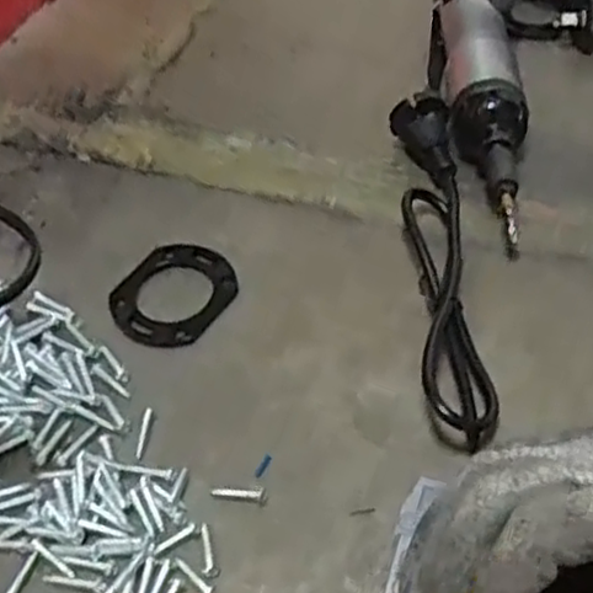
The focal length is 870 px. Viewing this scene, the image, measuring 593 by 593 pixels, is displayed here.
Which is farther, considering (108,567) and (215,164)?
(215,164)

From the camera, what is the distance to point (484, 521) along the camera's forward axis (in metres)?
0.262

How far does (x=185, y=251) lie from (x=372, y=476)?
153 millimetres

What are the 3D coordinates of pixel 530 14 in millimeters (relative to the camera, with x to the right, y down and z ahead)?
(153, -183, 558)

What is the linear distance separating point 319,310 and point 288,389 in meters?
0.045

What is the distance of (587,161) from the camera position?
46.7cm

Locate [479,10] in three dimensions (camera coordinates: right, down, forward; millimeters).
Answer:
(106, -164, 501)

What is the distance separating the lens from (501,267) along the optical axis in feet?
1.353

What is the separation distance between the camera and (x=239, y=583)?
0.329 meters

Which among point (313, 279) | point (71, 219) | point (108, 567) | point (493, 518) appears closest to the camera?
point (493, 518)

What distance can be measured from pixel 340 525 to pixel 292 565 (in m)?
0.024

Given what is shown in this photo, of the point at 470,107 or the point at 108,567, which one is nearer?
the point at 108,567

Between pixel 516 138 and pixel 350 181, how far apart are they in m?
0.092

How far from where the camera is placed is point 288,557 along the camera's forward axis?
0.333 metres

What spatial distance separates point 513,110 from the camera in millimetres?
456

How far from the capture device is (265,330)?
1.340 feet

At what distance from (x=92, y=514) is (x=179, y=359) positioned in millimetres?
81

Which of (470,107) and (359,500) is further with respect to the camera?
(470,107)

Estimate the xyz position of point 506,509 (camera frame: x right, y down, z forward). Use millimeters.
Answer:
(65, 66, 259)

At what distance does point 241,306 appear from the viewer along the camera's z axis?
1.368 ft

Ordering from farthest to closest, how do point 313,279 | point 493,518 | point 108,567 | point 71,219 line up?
point 71,219 → point 313,279 → point 108,567 → point 493,518

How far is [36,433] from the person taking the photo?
38.0 centimetres
